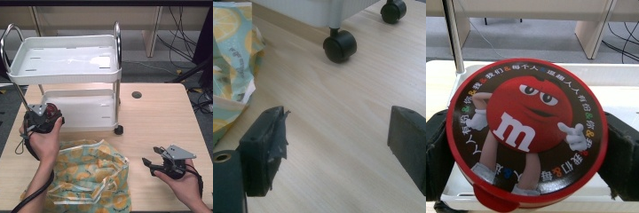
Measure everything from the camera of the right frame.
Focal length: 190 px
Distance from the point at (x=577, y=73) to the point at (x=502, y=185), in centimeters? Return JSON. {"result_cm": 27.9}
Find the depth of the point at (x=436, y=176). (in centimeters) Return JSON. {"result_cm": 6.7}
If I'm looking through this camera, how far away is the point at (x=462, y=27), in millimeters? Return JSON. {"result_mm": 1748}
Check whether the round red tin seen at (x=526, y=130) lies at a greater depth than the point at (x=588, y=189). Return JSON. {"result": false}
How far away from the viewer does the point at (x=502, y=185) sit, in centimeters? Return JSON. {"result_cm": 6.4}
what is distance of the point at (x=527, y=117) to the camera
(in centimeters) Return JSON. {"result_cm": 7.8}
